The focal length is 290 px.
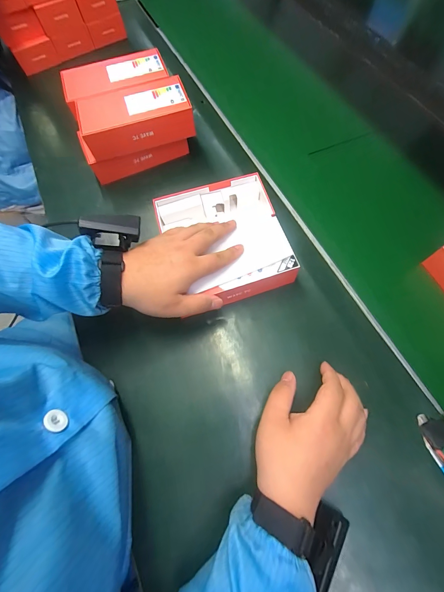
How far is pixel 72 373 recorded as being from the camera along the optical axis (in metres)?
0.314

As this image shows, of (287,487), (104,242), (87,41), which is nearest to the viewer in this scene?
(287,487)

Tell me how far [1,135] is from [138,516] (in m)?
0.857

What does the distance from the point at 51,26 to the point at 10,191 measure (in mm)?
406

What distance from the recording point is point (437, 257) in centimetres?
42.7

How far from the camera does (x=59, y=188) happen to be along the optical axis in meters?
0.541

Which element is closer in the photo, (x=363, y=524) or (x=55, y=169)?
(x=363, y=524)

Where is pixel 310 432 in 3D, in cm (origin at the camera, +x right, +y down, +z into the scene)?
(9.2, 13.7, 31.4)

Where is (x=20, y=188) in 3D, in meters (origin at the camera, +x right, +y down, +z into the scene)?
(-0.530, -0.290, 0.760)

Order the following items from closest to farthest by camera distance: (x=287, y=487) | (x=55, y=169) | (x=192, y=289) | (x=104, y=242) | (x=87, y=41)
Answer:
(x=287, y=487) < (x=104, y=242) < (x=192, y=289) < (x=55, y=169) < (x=87, y=41)

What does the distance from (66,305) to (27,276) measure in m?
0.049

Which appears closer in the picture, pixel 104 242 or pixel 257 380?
pixel 104 242

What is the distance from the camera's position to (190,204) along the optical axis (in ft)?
1.577

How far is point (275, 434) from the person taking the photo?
32.4cm

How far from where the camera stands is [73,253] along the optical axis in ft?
1.032

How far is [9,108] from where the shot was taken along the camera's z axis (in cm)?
67.8

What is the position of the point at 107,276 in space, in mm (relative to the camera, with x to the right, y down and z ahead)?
(-130, -25, 336)

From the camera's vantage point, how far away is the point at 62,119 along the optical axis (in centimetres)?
76.7

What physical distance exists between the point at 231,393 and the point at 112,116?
512 millimetres

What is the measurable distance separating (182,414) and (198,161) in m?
0.465

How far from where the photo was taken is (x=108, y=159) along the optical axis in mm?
496

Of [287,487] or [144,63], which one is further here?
[144,63]

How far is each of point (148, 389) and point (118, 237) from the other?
0.207m
